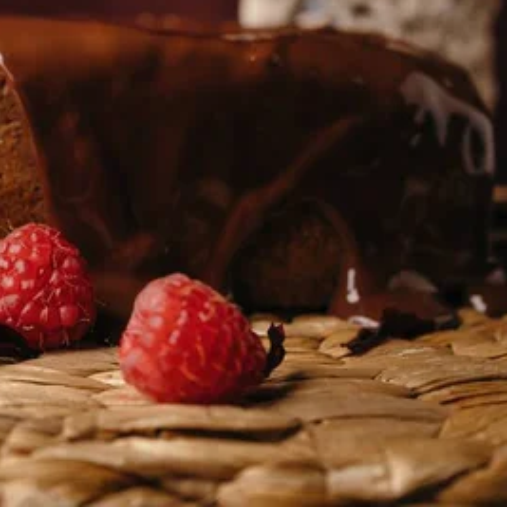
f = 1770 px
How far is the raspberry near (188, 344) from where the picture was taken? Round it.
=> 29 centimetres.
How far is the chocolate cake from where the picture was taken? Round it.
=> 36 centimetres.
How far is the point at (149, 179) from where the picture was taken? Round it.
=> 36 centimetres.
